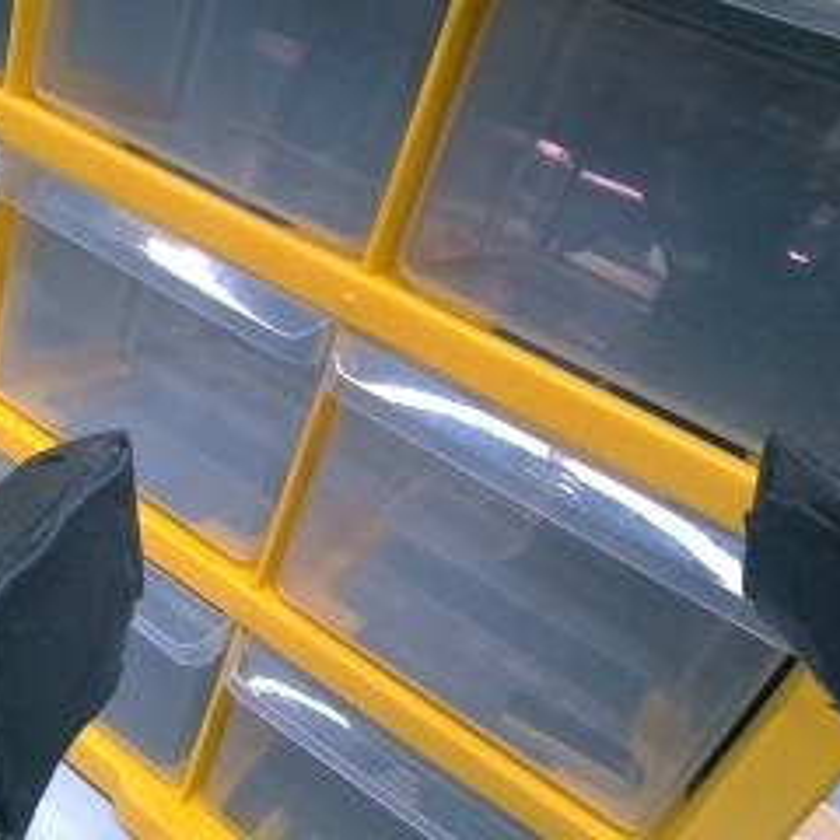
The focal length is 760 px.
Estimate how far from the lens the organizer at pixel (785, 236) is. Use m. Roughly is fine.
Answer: 0.14 metres
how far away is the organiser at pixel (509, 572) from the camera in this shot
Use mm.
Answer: 177 millimetres
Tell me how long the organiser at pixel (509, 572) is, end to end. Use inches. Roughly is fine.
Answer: 4 inches
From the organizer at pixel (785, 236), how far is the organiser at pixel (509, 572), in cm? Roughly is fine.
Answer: 9 centimetres
